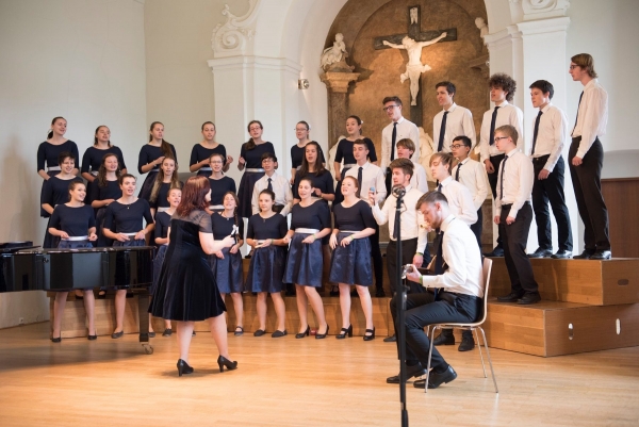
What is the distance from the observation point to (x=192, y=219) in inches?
212

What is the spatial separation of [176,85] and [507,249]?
6145mm

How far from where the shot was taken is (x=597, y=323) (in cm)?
613

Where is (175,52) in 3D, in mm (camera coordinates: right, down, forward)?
(-2058, -2293, 10844)

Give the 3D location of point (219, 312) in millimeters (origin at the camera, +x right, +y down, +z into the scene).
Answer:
(-728, 724, 5562)

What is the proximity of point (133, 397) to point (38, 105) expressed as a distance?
17.4ft

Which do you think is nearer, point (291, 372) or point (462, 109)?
point (291, 372)

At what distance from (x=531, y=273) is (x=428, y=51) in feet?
17.9

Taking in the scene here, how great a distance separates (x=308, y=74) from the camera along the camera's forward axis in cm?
1092

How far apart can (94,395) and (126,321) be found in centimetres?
299

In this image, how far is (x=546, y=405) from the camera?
443 cm

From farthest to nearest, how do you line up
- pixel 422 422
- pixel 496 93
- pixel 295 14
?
pixel 295 14 > pixel 496 93 > pixel 422 422

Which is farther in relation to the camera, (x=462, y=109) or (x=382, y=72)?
(x=382, y=72)

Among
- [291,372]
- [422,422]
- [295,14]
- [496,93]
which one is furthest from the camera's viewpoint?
[295,14]

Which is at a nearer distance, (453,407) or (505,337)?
(453,407)

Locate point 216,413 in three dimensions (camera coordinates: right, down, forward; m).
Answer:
(-0.60, 1.17, 4.43)

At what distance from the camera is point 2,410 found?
4676 mm

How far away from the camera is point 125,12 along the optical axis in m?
10.6

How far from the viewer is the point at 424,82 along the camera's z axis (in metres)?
10.9

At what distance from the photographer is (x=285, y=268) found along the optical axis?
732 centimetres

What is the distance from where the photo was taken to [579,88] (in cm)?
869

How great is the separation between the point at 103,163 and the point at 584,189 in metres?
4.76

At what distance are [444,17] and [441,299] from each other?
6703 millimetres
